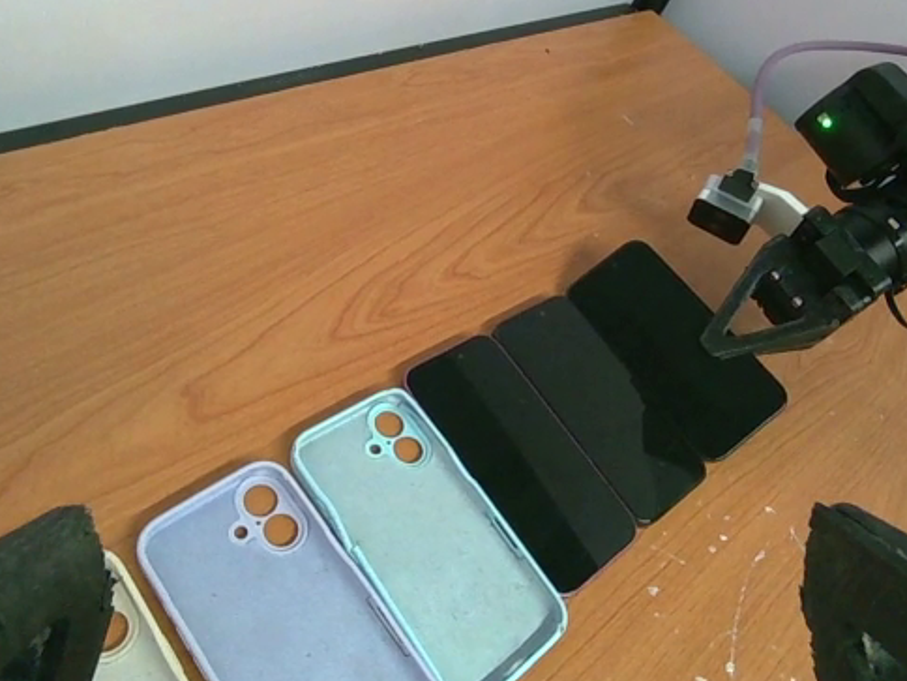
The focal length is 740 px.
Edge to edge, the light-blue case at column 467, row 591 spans 7.4 centimetres.
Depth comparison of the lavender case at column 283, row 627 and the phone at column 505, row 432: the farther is the phone.
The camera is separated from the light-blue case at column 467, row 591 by 35.3 centimetres.
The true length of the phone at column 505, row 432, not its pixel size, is 14.4 centimetres.
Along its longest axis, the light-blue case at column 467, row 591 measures 15.2 centimetres.
